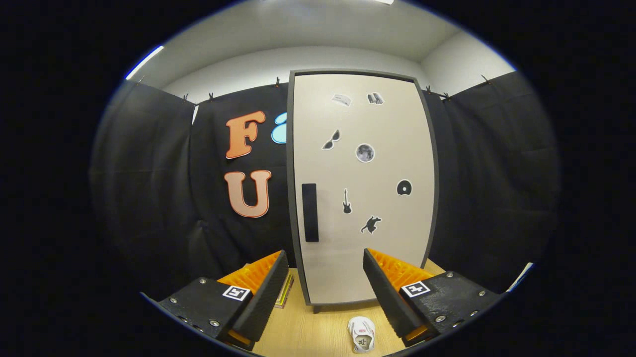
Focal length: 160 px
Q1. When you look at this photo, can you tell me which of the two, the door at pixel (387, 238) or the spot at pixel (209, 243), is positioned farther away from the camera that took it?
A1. spot at pixel (209, 243)

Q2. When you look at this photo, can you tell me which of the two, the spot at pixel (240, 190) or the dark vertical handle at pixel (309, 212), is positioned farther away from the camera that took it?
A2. spot at pixel (240, 190)

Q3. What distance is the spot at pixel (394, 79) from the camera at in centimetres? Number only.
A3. 32.2

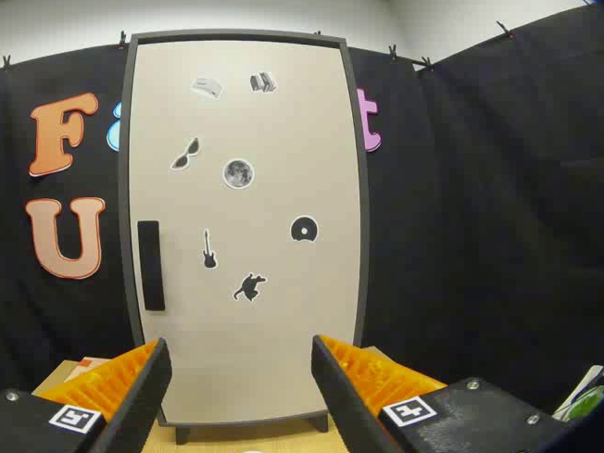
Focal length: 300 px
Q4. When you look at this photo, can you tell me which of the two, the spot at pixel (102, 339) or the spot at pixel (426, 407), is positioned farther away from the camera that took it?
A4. spot at pixel (102, 339)

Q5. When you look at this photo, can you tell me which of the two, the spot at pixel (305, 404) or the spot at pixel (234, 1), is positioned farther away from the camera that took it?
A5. spot at pixel (234, 1)

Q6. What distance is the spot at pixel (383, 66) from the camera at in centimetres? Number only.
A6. 107.2

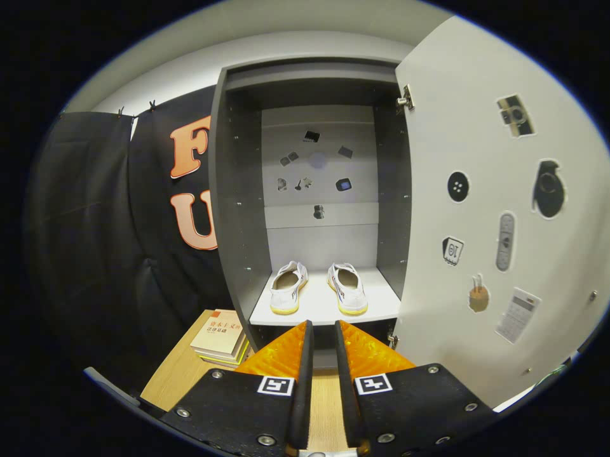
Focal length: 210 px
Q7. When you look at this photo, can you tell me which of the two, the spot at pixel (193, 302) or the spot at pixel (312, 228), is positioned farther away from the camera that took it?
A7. spot at pixel (193, 302)

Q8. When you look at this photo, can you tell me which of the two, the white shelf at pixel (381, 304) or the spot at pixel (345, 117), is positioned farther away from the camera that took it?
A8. spot at pixel (345, 117)

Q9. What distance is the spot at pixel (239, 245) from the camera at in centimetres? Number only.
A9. 40.6

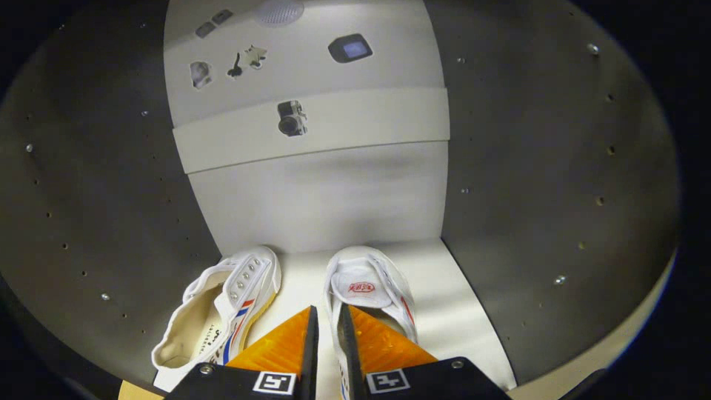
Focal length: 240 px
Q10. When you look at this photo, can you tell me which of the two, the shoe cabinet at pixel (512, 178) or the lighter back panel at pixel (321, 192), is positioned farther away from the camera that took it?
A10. lighter back panel

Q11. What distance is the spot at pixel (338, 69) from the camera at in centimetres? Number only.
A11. 23.3

